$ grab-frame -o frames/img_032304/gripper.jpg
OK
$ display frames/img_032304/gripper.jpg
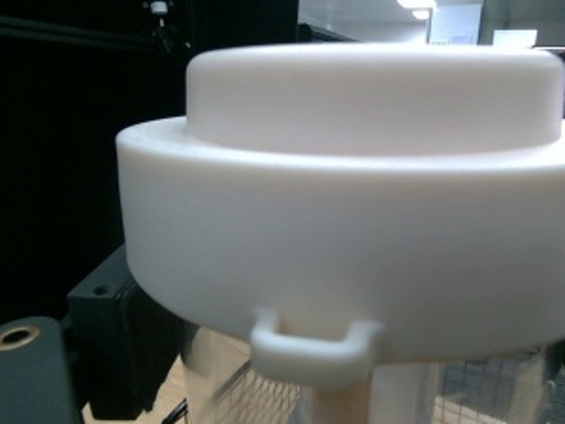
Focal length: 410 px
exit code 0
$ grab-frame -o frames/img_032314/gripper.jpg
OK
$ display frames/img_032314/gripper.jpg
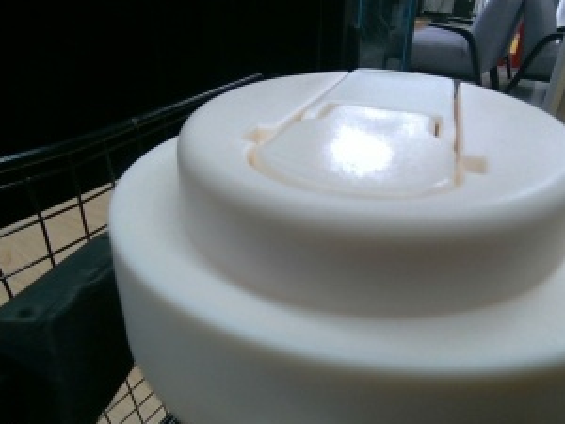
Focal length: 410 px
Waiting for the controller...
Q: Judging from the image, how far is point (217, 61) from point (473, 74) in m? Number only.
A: 2.05
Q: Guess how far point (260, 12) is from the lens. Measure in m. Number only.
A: 1.24
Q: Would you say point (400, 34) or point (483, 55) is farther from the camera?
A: point (483, 55)
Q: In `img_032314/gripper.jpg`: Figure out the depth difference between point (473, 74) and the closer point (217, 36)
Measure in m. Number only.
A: 1.35
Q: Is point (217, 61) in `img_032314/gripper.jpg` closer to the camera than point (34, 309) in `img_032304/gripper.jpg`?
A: no
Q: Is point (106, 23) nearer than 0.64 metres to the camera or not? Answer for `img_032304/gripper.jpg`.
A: no
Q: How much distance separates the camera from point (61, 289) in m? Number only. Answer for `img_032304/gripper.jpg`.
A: 1.17
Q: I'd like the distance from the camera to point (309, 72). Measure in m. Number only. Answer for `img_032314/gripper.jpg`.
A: 1.24
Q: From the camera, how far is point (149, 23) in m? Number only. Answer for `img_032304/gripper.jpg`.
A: 1.25
